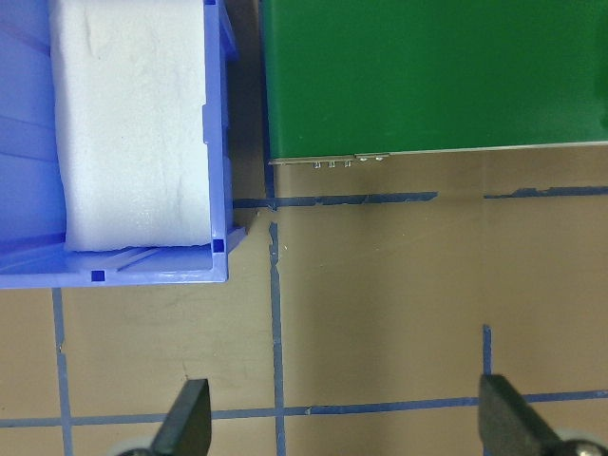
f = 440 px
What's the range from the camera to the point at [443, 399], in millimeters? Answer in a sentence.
In camera coordinates, the point at [443, 399] has a depth of 506 millimeters.
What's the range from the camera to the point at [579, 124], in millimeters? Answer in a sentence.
In camera coordinates, the point at [579, 124] has a depth of 415 millimeters.
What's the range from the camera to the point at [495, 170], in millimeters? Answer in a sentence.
In camera coordinates, the point at [495, 170] has a depth of 488 millimeters.
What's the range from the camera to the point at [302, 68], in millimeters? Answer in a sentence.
In camera coordinates, the point at [302, 68] has a depth of 403 millimeters.
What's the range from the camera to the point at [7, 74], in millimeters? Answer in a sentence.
In camera coordinates, the point at [7, 74] has a depth of 378 millimeters.
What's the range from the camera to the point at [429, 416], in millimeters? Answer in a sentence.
In camera coordinates, the point at [429, 416] has a depth of 507 millimeters.
